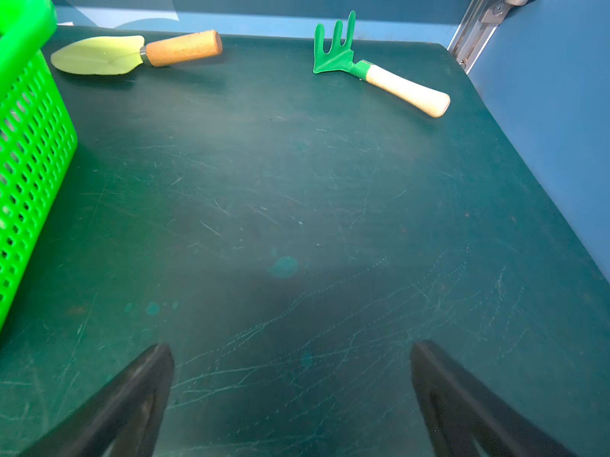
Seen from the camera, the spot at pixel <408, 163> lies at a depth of 10 inches.
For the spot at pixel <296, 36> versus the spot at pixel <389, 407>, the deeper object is the spot at pixel <296, 36>.
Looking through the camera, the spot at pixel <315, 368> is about 6 inches away.
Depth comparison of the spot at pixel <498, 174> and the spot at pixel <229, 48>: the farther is the spot at pixel <229, 48>.
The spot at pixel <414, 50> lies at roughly 15 inches from the camera.
